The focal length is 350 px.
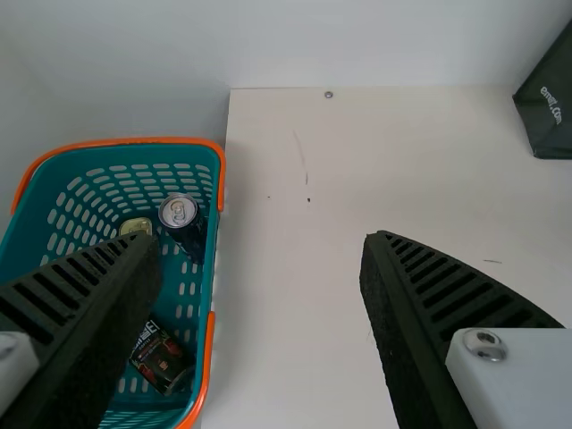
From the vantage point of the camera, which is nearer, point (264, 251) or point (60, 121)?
point (264, 251)

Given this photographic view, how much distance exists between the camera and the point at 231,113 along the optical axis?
0.586 m

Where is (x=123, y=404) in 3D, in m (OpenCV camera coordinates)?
(-0.239, 0.288, 0.509)

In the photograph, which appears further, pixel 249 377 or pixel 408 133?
pixel 408 133

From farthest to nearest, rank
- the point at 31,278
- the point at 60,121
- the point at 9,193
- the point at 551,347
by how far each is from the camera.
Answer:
the point at 60,121
the point at 9,193
the point at 31,278
the point at 551,347

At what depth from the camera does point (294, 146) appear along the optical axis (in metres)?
0.550

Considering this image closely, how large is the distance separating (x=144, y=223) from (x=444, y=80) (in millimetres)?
569

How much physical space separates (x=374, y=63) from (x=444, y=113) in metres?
0.141

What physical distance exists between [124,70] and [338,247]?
17.96 inches

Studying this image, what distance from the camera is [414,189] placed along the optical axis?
0.507 metres

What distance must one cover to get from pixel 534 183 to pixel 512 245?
0.368 ft

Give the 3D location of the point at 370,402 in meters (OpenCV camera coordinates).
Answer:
(0.094, 0.215, 0.385)

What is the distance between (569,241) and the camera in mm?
463

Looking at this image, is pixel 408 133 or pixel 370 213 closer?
pixel 370 213

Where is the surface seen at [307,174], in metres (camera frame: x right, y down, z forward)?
(0.032, -0.051, 0.525)

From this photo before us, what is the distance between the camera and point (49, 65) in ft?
1.877

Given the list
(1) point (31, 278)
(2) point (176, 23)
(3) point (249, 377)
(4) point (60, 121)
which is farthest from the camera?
(4) point (60, 121)

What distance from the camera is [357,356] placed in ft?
1.336

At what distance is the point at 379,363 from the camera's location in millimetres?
403

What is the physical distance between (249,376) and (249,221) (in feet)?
0.654

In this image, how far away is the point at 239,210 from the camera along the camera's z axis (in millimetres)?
501

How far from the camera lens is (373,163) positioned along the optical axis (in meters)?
0.530

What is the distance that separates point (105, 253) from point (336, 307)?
0.367 meters
